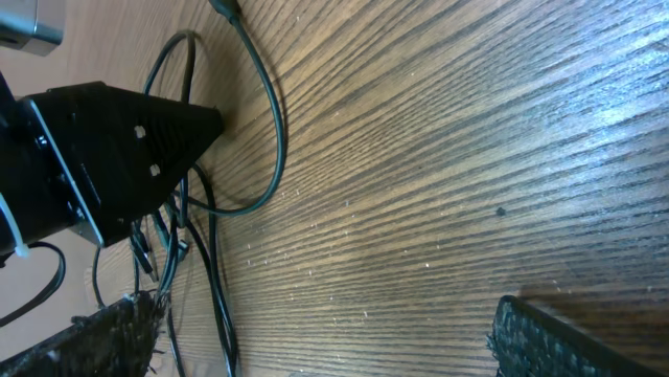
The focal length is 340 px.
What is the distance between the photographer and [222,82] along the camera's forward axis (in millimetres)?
231

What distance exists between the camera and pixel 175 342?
1.113ft

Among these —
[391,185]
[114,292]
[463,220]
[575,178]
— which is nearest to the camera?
[575,178]

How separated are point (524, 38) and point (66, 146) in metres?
0.174

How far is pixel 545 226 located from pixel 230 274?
20.5 cm

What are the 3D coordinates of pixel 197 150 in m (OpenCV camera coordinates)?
(-0.084, -0.023, 0.211)

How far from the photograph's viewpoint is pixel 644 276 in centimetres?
8.6

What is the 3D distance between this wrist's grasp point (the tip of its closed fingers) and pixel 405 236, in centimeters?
5.4

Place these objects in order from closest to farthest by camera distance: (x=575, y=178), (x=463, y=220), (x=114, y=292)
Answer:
(x=575, y=178) → (x=463, y=220) → (x=114, y=292)

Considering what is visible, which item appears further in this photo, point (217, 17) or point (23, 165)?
point (217, 17)

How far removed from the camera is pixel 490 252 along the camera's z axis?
11.3 cm

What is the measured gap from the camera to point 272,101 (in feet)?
0.612

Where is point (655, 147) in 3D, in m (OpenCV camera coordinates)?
(0.080, -0.010, 0.083)

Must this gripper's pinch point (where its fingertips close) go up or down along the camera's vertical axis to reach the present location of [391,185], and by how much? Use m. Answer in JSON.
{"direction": "up", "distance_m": 0.035}

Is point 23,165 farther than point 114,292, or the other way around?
point 114,292

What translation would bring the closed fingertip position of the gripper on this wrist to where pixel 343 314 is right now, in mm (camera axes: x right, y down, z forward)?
(6, 27, 71)

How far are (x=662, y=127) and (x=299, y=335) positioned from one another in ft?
0.582

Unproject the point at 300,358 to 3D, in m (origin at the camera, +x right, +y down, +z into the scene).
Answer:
(-0.018, 0.098, 0.193)

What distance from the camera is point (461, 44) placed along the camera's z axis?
0.376 ft

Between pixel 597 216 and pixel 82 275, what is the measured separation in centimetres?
89.9

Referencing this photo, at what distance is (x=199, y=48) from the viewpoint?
0.251m

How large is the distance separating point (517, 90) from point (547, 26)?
18 millimetres

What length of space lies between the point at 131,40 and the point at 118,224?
0.298 metres

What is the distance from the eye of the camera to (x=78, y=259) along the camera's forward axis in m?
0.730

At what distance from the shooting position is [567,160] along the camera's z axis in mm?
96

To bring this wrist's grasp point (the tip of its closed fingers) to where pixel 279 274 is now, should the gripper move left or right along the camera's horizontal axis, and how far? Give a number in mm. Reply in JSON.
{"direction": "left", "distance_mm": 30}

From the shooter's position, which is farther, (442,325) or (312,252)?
(312,252)
